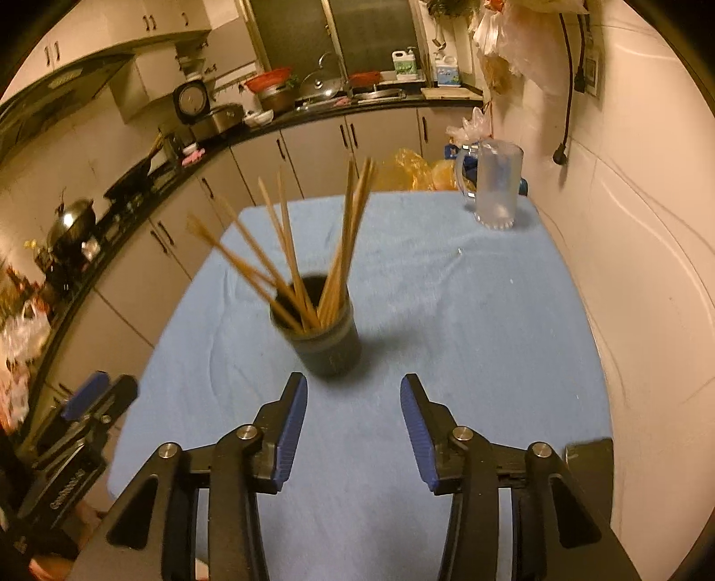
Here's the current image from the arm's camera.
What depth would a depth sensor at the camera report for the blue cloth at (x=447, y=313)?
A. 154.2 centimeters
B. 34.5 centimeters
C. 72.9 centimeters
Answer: B
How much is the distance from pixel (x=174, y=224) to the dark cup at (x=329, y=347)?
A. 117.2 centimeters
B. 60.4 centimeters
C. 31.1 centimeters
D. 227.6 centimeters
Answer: A
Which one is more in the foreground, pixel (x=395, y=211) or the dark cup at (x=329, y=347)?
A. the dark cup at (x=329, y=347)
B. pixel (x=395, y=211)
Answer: A
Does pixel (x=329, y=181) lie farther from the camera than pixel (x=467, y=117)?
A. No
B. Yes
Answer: B
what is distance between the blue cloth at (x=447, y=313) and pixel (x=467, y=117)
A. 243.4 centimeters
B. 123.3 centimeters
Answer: B
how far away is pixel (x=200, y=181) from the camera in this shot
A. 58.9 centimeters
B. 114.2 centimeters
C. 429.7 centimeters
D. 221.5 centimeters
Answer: B
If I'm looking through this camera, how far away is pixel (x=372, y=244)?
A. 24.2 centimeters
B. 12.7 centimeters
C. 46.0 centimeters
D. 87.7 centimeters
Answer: C
